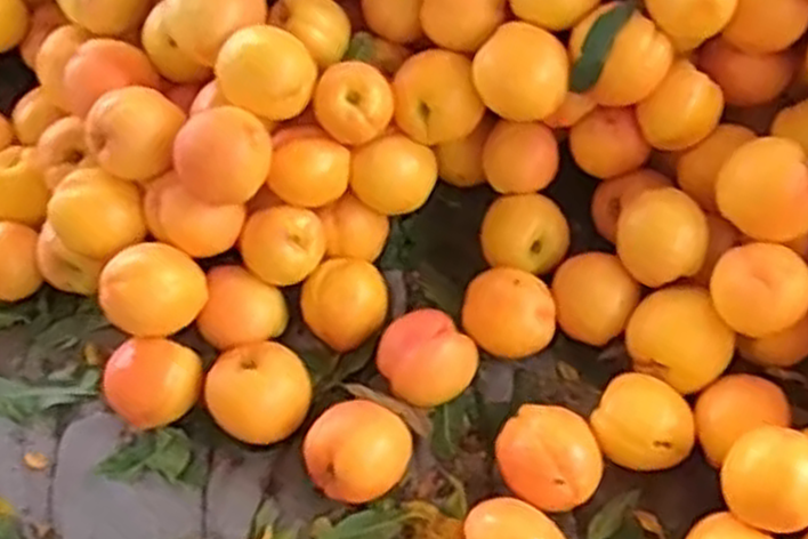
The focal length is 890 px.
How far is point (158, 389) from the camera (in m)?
0.587
